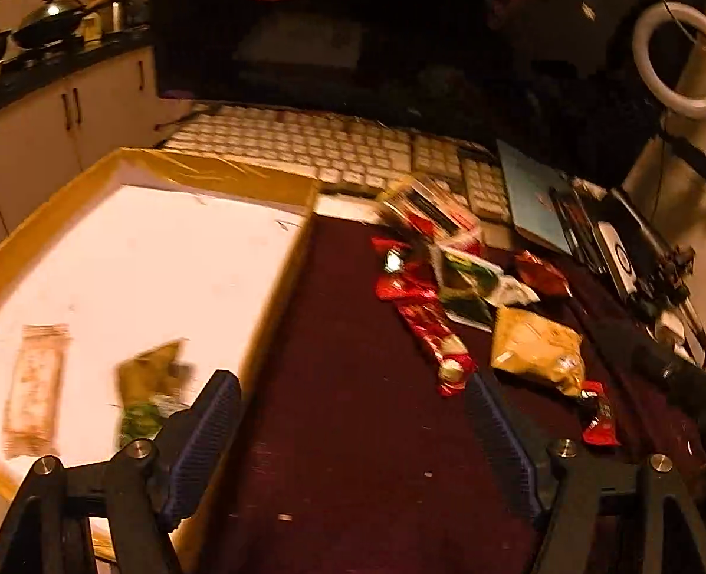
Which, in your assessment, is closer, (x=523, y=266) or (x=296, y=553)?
(x=296, y=553)

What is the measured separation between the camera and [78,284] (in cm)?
22.6

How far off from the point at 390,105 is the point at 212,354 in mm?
366

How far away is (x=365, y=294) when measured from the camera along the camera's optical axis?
11.02 inches

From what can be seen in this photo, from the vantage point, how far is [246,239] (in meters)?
0.30

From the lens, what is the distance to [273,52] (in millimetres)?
372

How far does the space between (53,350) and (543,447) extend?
26.0 centimetres

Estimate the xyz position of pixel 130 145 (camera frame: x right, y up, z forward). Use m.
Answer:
(-0.890, 0.559, 1.180)

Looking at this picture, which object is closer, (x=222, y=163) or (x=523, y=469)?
(x=523, y=469)

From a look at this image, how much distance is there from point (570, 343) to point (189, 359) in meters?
0.26

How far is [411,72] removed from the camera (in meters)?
0.38

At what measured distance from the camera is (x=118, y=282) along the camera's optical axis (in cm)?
23.8

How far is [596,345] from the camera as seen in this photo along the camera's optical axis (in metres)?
0.28

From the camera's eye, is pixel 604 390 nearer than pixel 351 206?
Yes

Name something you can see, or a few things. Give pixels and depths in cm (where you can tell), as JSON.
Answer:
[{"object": "ring light", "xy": [686, 62]}, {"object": "yellow bag", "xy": [538, 351], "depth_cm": 22.8}, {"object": "pale beige snack bar", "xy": [35, 386]}, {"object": "green packet", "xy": [473, 280], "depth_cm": 27.3}, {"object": "long red packet", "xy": [432, 330], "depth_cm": 24.8}, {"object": "white keyboard", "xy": [323, 144], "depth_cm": 39.1}]

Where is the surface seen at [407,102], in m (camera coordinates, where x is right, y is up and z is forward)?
(0.068, 0.232, 0.415)

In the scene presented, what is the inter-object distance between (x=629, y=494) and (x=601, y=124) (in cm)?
50.4

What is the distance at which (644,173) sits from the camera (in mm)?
398
